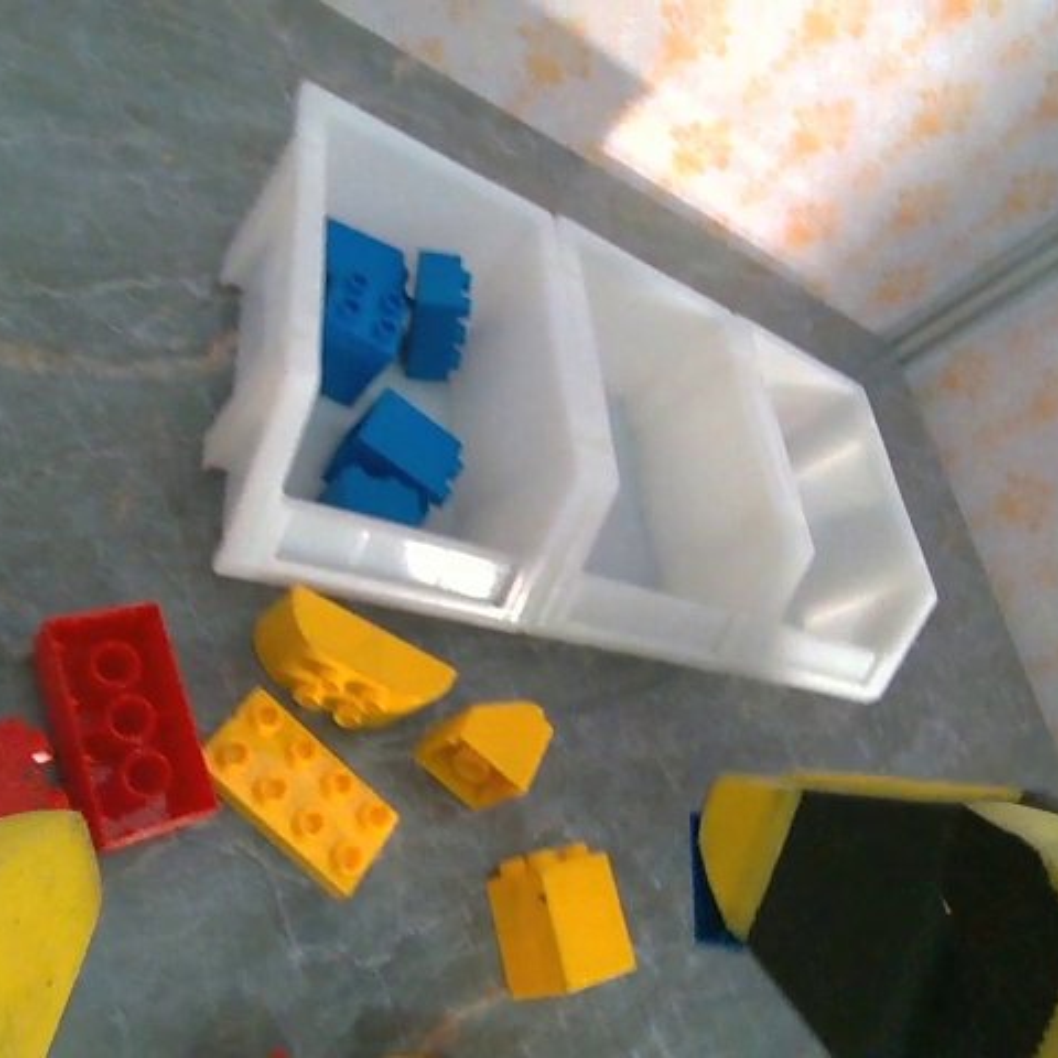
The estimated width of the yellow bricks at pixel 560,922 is 1.7 in.
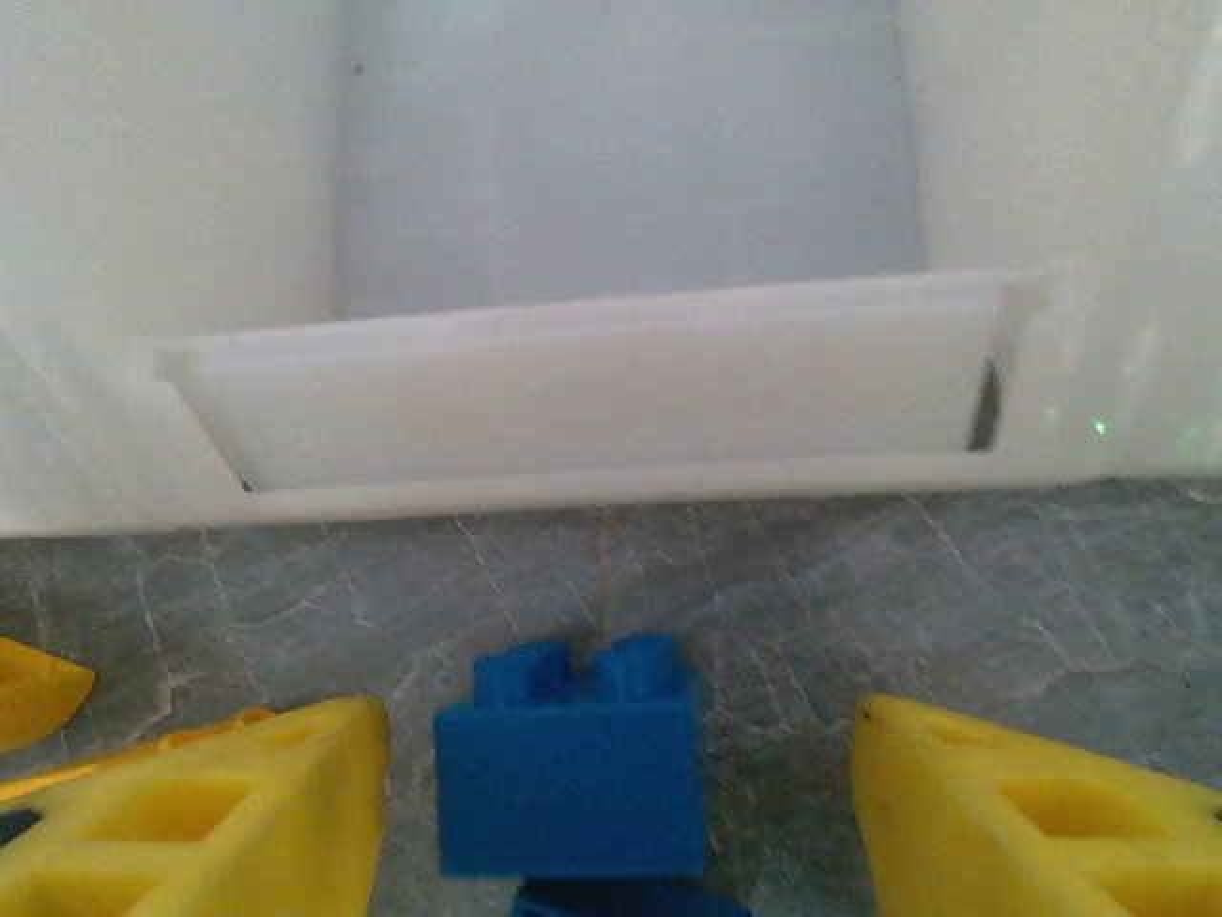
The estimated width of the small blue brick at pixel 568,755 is 1.3 in.
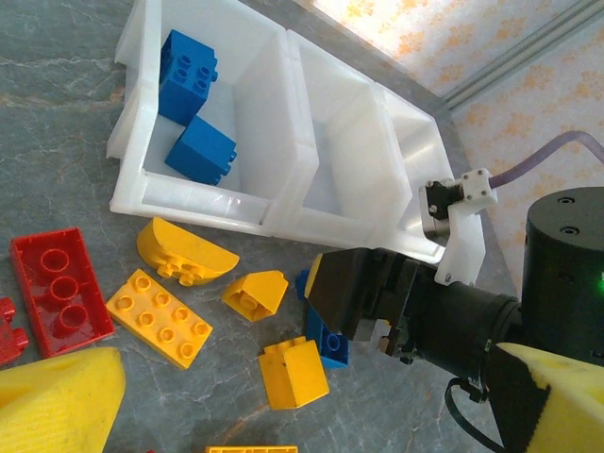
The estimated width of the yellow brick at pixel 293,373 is 1.7 in.
